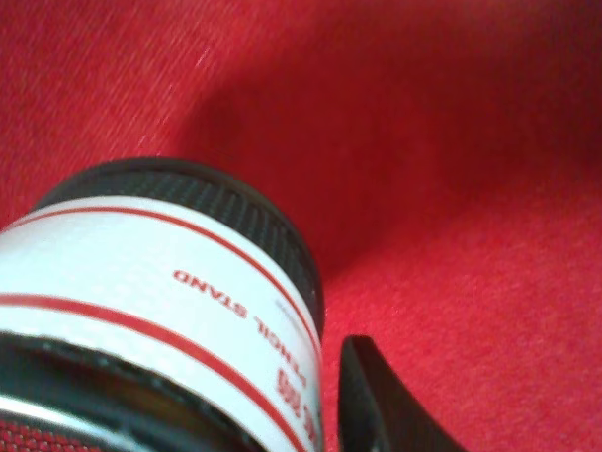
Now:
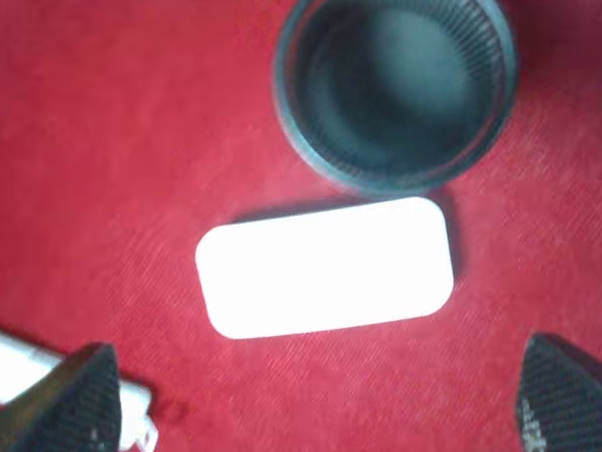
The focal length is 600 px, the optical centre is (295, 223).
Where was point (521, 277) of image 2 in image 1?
out of view
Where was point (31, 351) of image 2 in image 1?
out of view
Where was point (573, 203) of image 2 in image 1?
out of view
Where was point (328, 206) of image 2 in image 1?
out of view
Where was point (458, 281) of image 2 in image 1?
out of view
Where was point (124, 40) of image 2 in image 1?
out of view
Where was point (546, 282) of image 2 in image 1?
out of view
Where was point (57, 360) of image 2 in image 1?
out of view
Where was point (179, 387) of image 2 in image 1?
out of view
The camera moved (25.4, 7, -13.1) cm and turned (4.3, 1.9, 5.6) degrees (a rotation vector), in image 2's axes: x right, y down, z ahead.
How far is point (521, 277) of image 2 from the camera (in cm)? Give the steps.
Match in image 1: out of view, so can't triangulate
Depth by eye ≈ 32.1 cm
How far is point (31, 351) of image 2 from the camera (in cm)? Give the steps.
Match in image 1: out of view, so can't triangulate
Depth by eye ≈ 36.0 cm
